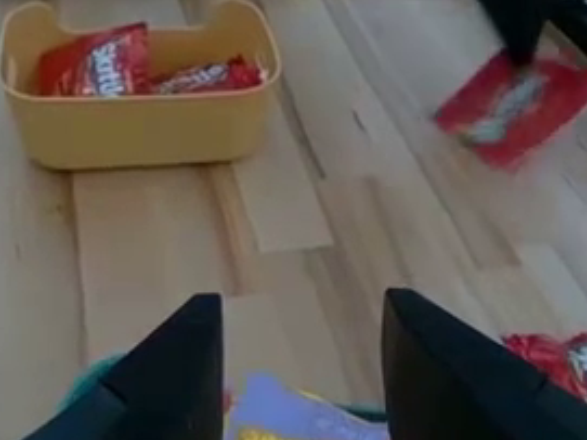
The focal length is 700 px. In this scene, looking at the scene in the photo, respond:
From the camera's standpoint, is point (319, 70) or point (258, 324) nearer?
point (258, 324)

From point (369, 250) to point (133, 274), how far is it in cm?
12.5

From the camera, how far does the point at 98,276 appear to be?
13.64 inches

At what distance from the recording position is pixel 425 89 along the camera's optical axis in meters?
0.495

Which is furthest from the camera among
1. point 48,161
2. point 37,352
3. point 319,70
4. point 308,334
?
point 319,70

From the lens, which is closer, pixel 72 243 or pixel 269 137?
pixel 72 243

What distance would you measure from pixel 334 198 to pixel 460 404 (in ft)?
1.096

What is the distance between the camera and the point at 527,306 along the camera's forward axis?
369 mm

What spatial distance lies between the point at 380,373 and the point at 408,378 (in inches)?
9.74

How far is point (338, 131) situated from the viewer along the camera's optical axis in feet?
1.477

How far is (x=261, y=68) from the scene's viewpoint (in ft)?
1.361

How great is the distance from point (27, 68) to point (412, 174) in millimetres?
236

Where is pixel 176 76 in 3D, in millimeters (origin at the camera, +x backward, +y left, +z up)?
(-436, 74, 90)

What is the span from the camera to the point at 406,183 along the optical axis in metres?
0.425

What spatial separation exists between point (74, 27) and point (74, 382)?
0.982ft

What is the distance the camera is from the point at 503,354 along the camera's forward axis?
84 millimetres

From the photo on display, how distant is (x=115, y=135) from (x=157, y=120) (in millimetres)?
24

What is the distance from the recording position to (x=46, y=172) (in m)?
0.392

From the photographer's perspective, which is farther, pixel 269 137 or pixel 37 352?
pixel 269 137

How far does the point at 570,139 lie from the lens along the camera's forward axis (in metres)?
0.473

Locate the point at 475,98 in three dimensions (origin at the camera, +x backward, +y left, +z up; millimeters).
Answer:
(-477, -119, 80)

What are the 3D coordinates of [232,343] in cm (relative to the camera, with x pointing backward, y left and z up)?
(-33.0, 2.9, -5.8)

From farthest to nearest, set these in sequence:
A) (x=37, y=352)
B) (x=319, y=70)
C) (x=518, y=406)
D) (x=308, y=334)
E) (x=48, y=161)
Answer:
(x=319, y=70) → (x=48, y=161) → (x=308, y=334) → (x=37, y=352) → (x=518, y=406)
